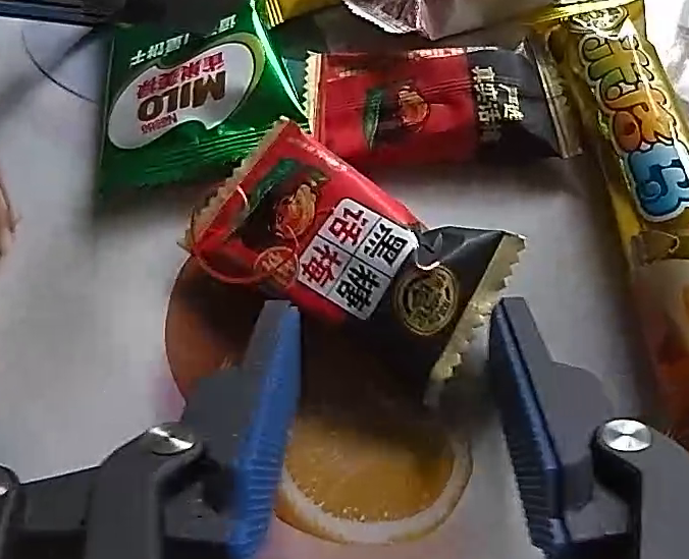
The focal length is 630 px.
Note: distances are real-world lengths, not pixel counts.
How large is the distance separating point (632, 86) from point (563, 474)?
96 mm

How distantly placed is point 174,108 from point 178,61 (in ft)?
0.051

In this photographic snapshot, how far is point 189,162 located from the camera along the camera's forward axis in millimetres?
146

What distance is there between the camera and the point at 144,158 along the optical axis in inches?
5.80

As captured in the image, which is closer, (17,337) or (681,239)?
(681,239)

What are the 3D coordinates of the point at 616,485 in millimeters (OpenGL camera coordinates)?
(34, -28, -74)

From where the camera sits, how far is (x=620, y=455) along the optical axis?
0.074 m

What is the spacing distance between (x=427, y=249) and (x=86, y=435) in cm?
8.4

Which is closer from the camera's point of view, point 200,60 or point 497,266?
point 497,266

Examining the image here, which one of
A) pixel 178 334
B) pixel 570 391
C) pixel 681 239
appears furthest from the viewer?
pixel 178 334

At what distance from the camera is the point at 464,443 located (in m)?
0.121

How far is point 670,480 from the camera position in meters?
0.069

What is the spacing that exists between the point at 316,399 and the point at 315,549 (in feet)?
0.102

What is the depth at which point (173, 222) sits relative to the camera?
0.488 feet

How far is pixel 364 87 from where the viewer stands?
152mm

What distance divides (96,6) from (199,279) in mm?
66

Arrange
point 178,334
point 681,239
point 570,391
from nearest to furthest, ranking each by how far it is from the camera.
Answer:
point 570,391 < point 681,239 < point 178,334

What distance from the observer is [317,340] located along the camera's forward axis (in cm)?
13.3

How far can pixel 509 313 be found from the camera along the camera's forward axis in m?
0.110

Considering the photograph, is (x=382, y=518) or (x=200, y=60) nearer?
(x=382, y=518)

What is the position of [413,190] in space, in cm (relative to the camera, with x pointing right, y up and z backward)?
(1.6, 2.1, -14.7)

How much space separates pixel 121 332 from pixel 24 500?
6.7 centimetres

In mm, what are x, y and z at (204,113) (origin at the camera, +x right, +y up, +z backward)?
(-35, 40, -147)
